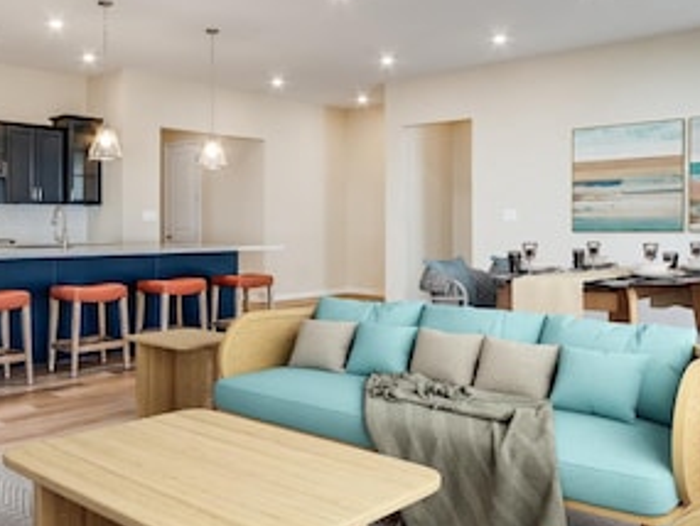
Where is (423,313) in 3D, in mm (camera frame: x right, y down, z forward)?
(341, 236, 3627)

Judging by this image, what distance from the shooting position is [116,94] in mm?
8403

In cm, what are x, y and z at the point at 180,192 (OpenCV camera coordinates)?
(-240, -99, 1033)

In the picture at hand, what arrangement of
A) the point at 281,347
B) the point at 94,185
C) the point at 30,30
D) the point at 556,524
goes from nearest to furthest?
the point at 556,524 → the point at 281,347 → the point at 30,30 → the point at 94,185

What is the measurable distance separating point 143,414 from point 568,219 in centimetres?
538

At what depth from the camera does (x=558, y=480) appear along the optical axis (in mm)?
2473

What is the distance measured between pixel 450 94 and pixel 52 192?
471 centimetres

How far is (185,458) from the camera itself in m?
2.25

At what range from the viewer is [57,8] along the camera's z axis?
5.90 metres

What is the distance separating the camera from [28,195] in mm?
7960

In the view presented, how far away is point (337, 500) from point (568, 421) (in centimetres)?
119

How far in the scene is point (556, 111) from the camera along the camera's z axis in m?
8.03

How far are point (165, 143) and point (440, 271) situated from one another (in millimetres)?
5716

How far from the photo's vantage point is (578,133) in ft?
25.8

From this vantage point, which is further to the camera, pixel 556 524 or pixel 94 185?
pixel 94 185

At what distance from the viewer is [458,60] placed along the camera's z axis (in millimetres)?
8169

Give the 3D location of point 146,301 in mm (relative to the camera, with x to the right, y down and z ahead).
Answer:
(-1781, 324, 6401)

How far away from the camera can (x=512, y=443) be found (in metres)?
2.54

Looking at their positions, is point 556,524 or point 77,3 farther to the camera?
point 77,3

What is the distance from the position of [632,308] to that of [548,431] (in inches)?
119

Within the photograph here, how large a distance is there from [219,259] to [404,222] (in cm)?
296

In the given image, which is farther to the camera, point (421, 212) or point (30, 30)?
point (421, 212)

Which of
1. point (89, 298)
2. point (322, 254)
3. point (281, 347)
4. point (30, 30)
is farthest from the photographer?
point (322, 254)
